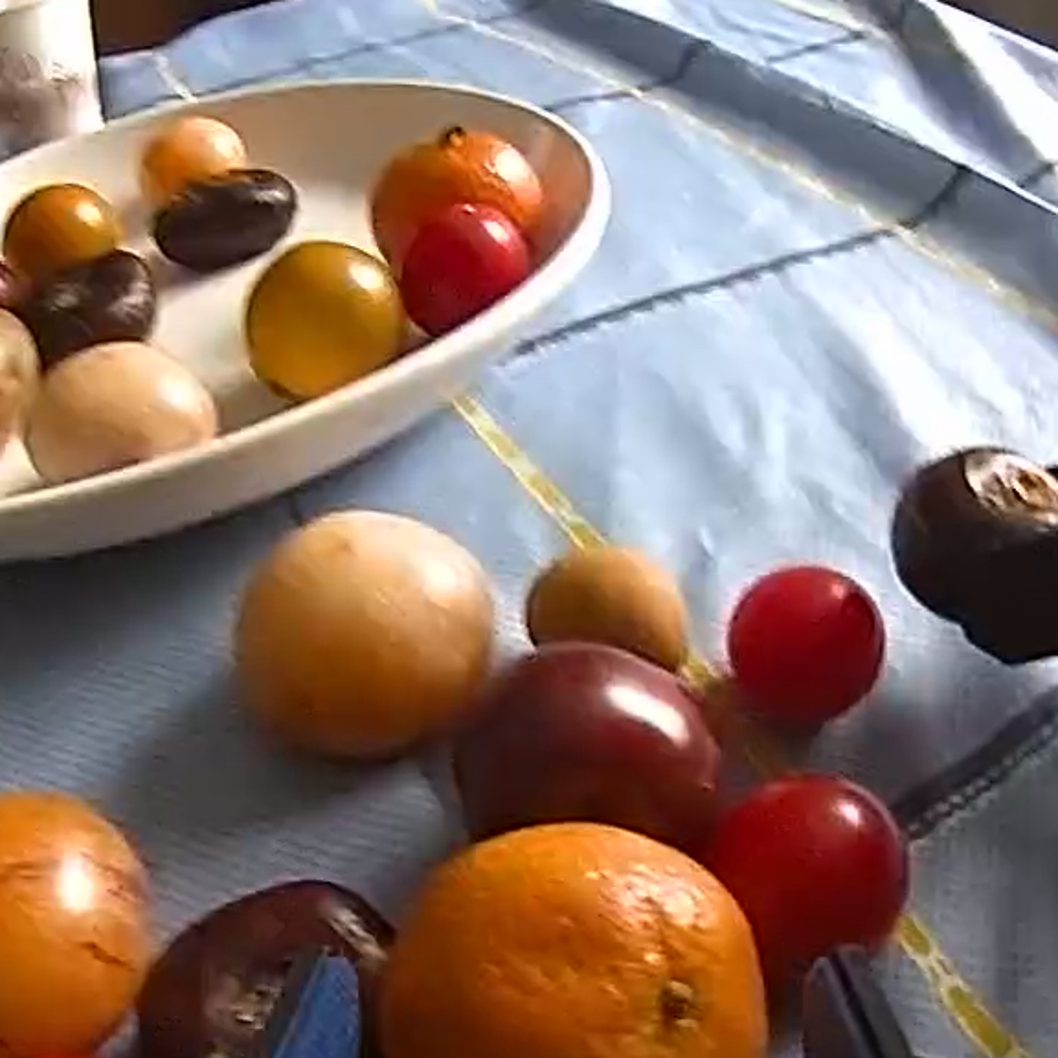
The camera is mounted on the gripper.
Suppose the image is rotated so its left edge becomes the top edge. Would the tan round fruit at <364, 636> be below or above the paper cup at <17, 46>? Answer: below
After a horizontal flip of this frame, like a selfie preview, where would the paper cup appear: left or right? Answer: right
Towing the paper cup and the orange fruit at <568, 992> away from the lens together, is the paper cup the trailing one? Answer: no
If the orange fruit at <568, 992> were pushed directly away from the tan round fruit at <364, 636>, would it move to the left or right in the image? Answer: right
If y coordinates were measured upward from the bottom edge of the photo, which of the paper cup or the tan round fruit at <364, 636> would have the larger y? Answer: the paper cup
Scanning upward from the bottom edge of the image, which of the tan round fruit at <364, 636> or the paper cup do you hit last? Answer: the paper cup
